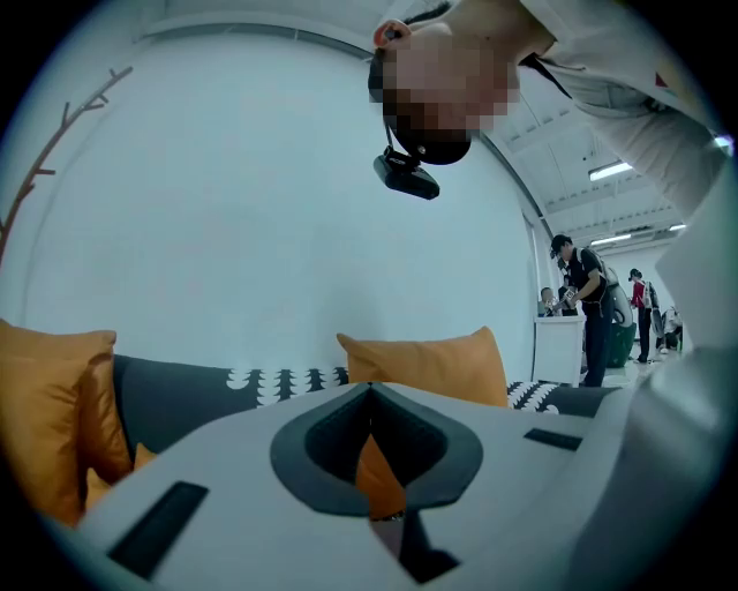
The depth of the point at (360, 260) is fifty centimetres.
The point at (405, 272) lies at a distance from the point at (264, 202) of about forty-seven centimetres.
In the real scene, the point at (360, 260) and the point at (271, 159) are separated by forty-two centimetres, point to point.
The point at (341, 170) and the point at (260, 225) are thirty-three centimetres apart.
From where the picture was taken, the point at (271, 159) is about forty centimetres away.
When the point at (371, 216) and the point at (264, 202) are compared by camera distance, the farther is the point at (371, 216).
Between the point at (260, 225) and the point at (341, 170), the lens is nearest to the point at (260, 225).
